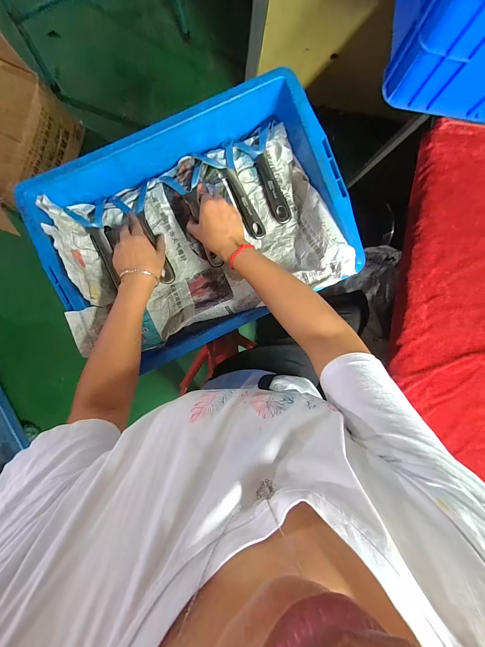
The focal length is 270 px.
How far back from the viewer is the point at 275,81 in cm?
43.0

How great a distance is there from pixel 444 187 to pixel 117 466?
71.2 centimetres

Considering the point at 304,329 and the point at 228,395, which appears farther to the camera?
the point at 304,329

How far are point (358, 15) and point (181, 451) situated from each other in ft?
3.816

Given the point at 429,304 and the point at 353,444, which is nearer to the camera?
the point at 353,444

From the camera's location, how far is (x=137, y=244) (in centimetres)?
43.1

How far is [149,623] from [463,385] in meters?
0.683

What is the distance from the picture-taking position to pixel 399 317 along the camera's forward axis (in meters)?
0.582

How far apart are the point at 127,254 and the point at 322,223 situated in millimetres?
336

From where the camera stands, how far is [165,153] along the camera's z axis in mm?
476

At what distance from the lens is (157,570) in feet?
0.517

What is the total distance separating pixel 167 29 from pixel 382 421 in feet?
5.062

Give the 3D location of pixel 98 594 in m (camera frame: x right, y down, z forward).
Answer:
(-0.083, 0.155, 0.152)

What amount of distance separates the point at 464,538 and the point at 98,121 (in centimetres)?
144.6

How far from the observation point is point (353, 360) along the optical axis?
30.8 centimetres

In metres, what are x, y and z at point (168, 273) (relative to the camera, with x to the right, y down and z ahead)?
(-0.144, -0.098, 0.516)

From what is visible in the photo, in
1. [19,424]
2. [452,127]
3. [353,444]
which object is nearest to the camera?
[353,444]

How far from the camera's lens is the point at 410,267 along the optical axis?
0.557 metres

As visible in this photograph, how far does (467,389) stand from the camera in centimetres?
57.6

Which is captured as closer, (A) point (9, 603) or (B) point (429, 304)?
(A) point (9, 603)

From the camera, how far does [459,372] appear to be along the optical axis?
569 millimetres

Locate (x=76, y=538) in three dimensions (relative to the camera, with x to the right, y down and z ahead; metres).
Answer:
(-0.111, 0.144, 0.178)

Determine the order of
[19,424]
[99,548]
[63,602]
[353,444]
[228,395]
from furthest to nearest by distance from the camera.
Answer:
[19,424] → [228,395] → [353,444] → [99,548] → [63,602]
